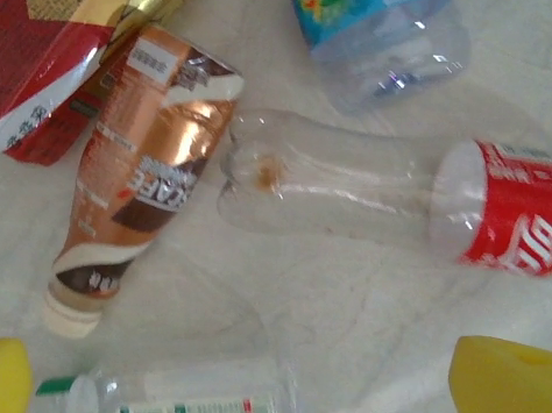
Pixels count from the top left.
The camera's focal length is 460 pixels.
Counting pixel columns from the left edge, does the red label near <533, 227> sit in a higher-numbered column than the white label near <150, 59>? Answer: yes
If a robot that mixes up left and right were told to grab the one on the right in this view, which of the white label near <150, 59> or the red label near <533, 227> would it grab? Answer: the white label
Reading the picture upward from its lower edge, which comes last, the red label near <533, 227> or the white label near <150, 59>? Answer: the white label
